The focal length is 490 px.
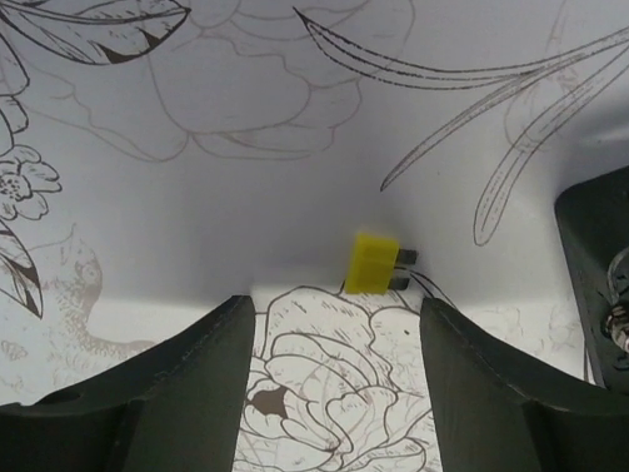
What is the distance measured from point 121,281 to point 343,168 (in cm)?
7.6

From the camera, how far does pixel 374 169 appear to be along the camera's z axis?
0.426 feet

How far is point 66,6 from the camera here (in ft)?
0.38

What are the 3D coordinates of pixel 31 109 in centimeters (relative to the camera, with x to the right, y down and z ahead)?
(-7.1, -3.2, 12.6)

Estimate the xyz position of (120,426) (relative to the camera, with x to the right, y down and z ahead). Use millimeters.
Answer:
(-25, 25, 64)

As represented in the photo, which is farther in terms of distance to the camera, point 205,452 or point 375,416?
point 375,416

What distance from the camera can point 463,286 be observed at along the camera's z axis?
0.481 feet

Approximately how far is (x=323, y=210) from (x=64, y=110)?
7.0 centimetres

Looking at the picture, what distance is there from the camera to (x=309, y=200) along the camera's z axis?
0.444ft

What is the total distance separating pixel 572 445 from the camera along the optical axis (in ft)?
0.16

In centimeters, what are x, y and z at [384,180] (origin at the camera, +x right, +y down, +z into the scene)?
(1.9, -1.5, 13.1)

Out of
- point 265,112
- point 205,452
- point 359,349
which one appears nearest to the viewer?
point 205,452

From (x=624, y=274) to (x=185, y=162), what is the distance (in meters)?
0.12

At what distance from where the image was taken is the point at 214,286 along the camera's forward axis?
0.15 metres

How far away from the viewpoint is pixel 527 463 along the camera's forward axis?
0.204 ft

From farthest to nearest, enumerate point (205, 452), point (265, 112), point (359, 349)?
point (359, 349) > point (265, 112) > point (205, 452)

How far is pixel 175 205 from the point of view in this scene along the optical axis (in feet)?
0.45

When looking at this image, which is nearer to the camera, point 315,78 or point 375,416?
point 315,78

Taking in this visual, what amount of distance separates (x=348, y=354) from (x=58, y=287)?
3.68 inches

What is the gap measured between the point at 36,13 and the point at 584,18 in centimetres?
12.5

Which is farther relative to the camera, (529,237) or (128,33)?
(529,237)

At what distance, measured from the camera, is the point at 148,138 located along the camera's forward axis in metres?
0.13

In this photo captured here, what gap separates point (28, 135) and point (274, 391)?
0.356ft
